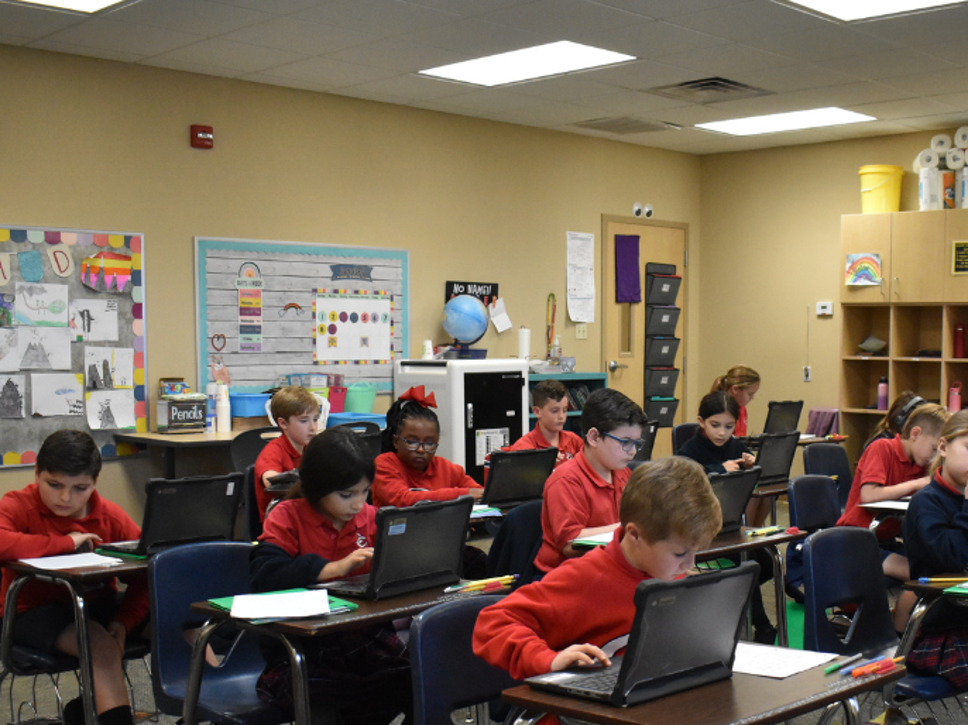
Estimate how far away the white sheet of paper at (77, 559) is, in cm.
350.6
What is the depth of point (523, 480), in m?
5.039
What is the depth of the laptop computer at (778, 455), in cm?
635.2
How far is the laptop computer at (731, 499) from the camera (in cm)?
446.5
